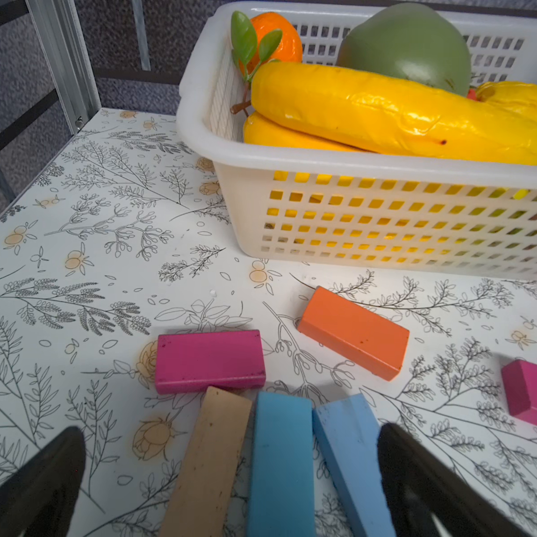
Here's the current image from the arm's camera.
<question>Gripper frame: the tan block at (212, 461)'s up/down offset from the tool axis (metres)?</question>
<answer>down by 0.049</answer>
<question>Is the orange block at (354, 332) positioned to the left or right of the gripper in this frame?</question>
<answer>right</answer>
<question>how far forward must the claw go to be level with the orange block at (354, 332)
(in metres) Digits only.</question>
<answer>0.081</answer>
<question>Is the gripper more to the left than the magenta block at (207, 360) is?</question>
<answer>No</answer>
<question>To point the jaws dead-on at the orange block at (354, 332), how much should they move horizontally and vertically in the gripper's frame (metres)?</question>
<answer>right by 0.075 and down by 0.025</answer>
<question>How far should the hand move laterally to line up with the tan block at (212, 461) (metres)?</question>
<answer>left by 0.007</answer>
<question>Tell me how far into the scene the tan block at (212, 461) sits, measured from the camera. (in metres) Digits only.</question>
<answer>0.138</answer>
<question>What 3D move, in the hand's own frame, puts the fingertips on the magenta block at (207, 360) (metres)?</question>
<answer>left by 0.011, down by 0.031 and forward by 0.065</answer>
